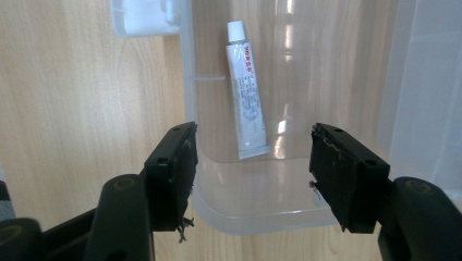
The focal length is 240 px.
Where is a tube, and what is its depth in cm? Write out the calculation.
Location: (247, 92)
Edges: (238, 20), (254, 155)
Size in pixels = sqrt((254 - 238)^2 + (155 - 20)^2) = 136 px
Real size ≈ 12.2 cm
Depth = focal length * real size / size in pixels = 240 * 12.2 / 136 = 21.5 cm
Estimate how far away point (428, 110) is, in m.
0.270
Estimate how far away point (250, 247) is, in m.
0.286
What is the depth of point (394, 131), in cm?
27.0
